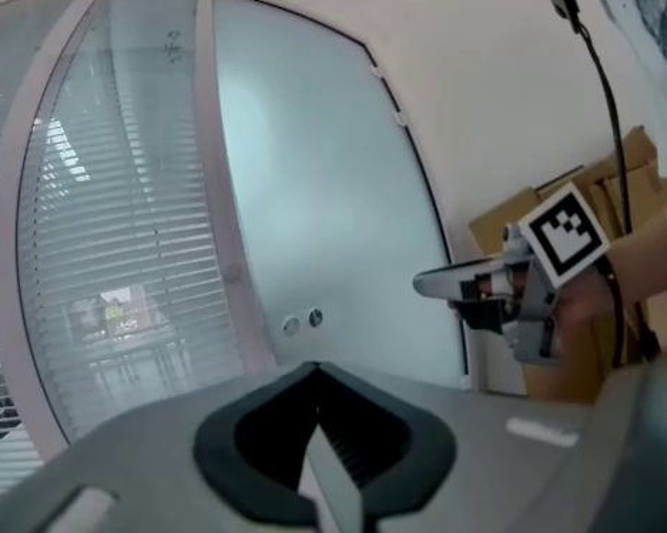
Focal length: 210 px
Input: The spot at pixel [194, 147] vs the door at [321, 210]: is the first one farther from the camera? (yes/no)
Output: no
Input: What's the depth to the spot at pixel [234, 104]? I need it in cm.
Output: around 42.0 centimeters
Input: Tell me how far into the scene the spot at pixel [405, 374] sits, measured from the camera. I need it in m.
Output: around 0.661 meters
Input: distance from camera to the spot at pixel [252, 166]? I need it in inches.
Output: around 17.2 inches
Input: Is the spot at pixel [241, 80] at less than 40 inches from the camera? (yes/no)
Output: yes
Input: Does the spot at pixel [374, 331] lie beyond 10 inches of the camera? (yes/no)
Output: yes
